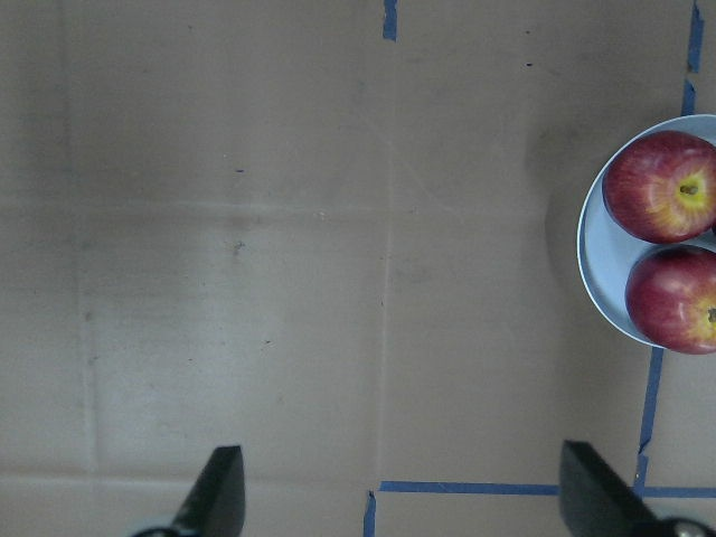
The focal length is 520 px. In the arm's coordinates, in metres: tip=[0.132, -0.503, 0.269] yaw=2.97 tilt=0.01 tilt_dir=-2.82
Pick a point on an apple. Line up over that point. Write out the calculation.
Apple: at (660, 184)
Where the gripper would land: (374, 308)
Offset right in the image ≈ 0.190 m
Offset up in the image ≈ 0.092 m
Image right, in the arm's axes = (cos(yaw), sin(yaw)) = (cos(2.97), sin(2.97)) = (-0.985, 0.171)
Image up, in the arm's axes = (-sin(yaw), cos(yaw)) = (-0.171, -0.985)
Move = offset right × image right + offset up × image up = 0.190 × (-0.985, 0.171) + 0.092 × (-0.171, -0.985) = (-0.203, -0.058) m
Target = tip + move = (0.132, -0.503) + (-0.203, -0.058) = (-0.071, -0.561) m
Length of the move = √((-0.203)² + (-0.058)²) = 0.211 m
Already lined up (within 0.02 m)? 0.211 ≥ 0.02, so no
